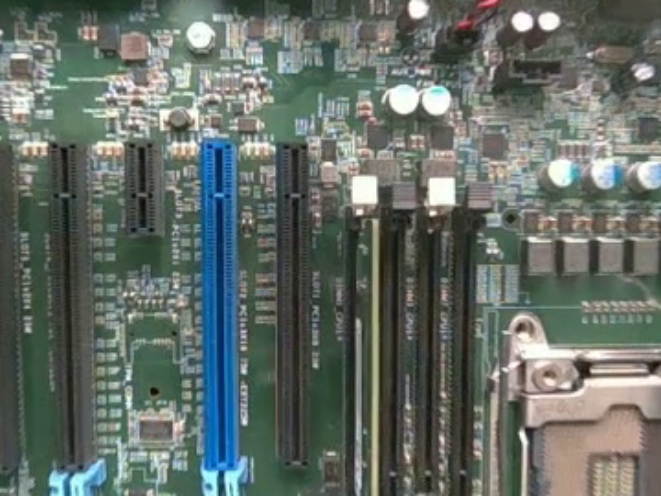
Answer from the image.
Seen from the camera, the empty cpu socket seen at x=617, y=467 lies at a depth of 21.3 centimetres.
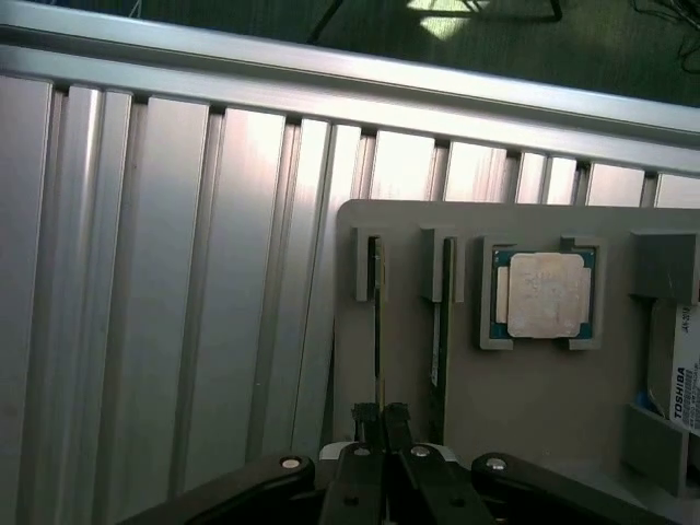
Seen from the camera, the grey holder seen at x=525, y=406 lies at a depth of 23.3 centimetres.
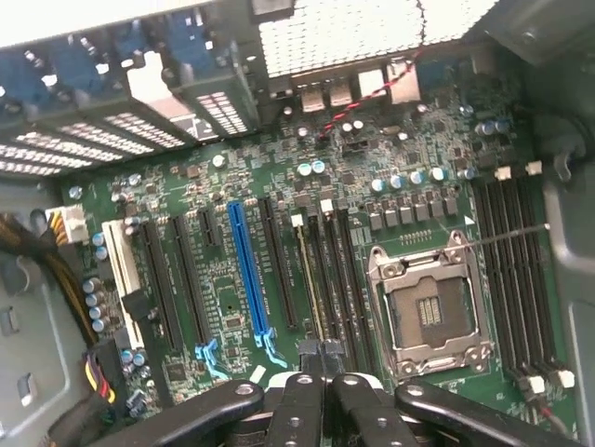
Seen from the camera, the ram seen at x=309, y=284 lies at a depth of 25.0 centimetres.
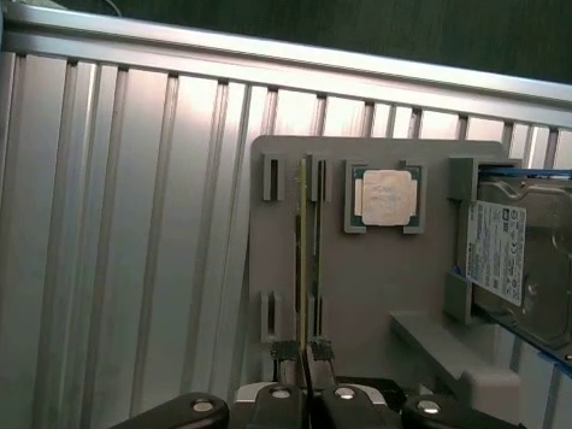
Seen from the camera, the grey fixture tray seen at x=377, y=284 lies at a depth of 39.4 centimetres.
